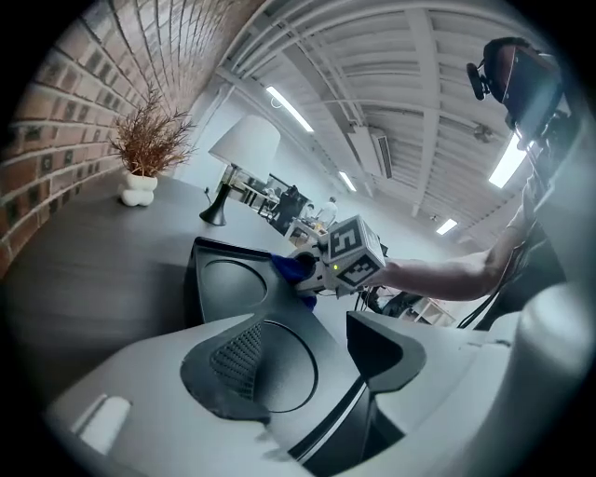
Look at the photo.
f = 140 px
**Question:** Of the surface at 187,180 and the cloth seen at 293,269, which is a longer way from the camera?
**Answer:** Between the cloth seen at 293,269 and the surface at 187,180, the one that lies farther from the camera is the surface at 187,180.

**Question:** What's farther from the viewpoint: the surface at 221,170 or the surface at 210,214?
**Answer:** Measured from the camera, the farther of the surface at 221,170 and the surface at 210,214 is the surface at 221,170.

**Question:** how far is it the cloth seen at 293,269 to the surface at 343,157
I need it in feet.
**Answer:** The surface at 343,157 lies at a distance from the cloth seen at 293,269 of about 13.4 feet.

